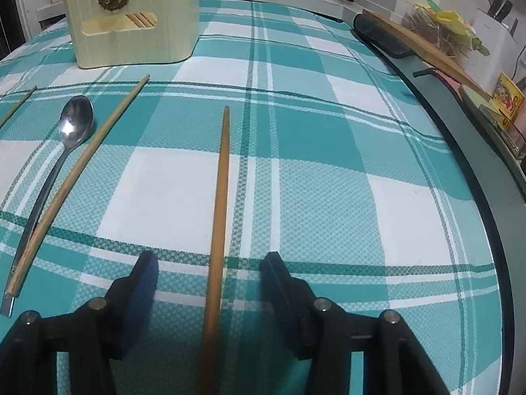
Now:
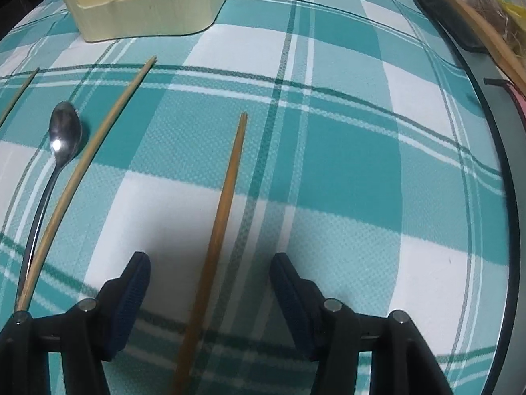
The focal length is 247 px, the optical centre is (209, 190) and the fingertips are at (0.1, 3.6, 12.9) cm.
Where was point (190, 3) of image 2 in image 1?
[176, 36]
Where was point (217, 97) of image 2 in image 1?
[203, 99]
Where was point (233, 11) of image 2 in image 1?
[205, 47]
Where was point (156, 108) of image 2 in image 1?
[155, 107]
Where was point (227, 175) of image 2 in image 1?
[221, 143]
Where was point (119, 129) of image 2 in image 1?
[124, 122]
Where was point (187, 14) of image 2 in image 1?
[173, 45]
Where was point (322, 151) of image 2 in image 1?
[289, 126]
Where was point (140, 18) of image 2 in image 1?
[134, 47]
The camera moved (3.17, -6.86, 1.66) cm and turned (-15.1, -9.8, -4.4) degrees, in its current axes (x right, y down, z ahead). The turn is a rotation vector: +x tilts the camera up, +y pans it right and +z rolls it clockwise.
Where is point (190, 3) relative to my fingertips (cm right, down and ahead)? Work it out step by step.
Same point in image 1: (176, 36)
Lens distortion: large, but it has little effect on this depth
Without the rotation = (176, 36) rotated by (15.1, 9.8, 4.4) degrees = (233, -75)
Parallax in y = -75 − 3 = -78 px
Pixels from centre = -75 − 190 = -265 px
Depth = (focal length × move down − pixels from centre × move ahead) ÷ parallax = (247 × (-6.86) − (-265) × 1.66) ÷ (-78) = (-1694.42 − (-439.9)) ÷ (-78) = -1254.52 ÷ (-78) = 16.1 cm
Right of the camera ≈ -1.6 cm
Down from the camera ≈ -15.5 cm
From the fingertips = (right, down, depth) − fingertips = (-1.6, -15.5, 16.1) − (0.1, 3.6, 12.9) = (-1.7, -19.1, 3.2) cm
Would closing now pinch that exact spot? no
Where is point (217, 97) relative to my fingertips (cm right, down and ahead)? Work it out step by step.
Same point in image 1: (203, 99)
Lens distortion: small
Without the rotation = (203, 99) rotated by (15.1, 9.8, 4.4) degrees = (259, 14)
Parallax in y = 14 − 97 = -83 px
Pixels from centre = 14 − 190 = -176 px
Depth = (focal length × move down − pixels from centre × move ahead) ÷ parallax = (247 × (-6.86) − (-176) × 1.66) ÷ (-83) = (-1694.42 − (-292.16)) ÷ (-83) = -1402.26 ÷ (-83) = 16.9 cm
Right of the camera ≈ 0.6 cm
Down from the camera ≈ -6.7 cm
From the fingertips = (right, down, depth) − fingertips = (0.6, -6.7, 16.9) − (0.1, 3.6, 12.9) = (0.5, -10.3, 4.0) cm
Would closing now pinch that exact spot? no
